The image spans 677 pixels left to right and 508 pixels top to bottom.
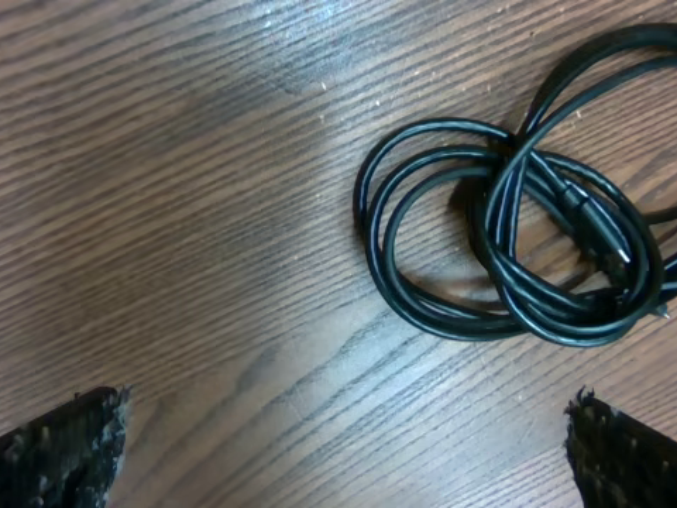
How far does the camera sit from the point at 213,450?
0.641 ft

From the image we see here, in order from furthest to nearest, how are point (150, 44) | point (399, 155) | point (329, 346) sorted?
point (329, 346) > point (399, 155) > point (150, 44)

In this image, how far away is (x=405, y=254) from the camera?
18.0 cm

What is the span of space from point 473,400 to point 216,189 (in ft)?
0.473

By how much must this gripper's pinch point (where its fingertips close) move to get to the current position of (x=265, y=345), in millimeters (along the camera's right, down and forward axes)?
(-31, 2, 88)

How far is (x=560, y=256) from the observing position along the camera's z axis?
0.190 m

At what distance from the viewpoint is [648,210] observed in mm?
190

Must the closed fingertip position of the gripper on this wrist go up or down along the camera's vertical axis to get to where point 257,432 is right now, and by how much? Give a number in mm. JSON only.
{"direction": "down", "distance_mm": 42}

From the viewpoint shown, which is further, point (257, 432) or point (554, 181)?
point (257, 432)

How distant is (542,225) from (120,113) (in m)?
0.161

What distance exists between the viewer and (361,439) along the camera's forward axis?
0.672 ft

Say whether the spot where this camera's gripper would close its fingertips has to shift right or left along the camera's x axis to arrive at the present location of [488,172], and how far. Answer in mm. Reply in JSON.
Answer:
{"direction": "right", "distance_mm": 53}

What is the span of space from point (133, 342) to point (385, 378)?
102mm

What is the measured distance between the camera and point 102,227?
0.160m

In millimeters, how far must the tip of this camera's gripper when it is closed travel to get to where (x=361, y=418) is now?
113

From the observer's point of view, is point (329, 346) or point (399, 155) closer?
point (399, 155)

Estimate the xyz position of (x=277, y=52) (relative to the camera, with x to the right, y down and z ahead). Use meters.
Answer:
(-0.020, -0.066, 0.151)

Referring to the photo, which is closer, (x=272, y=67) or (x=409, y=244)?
(x=272, y=67)

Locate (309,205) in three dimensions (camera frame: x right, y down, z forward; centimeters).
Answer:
(-1.0, -1.8, 16.8)

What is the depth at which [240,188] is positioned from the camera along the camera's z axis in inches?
6.40

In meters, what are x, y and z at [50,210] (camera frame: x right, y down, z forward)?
(-0.097, -0.014, 0.156)

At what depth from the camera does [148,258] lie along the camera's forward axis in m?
0.166

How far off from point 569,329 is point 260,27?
146 millimetres

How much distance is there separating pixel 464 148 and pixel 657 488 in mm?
122

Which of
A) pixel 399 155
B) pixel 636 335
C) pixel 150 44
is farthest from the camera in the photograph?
pixel 636 335

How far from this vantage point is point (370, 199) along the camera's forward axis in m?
0.170
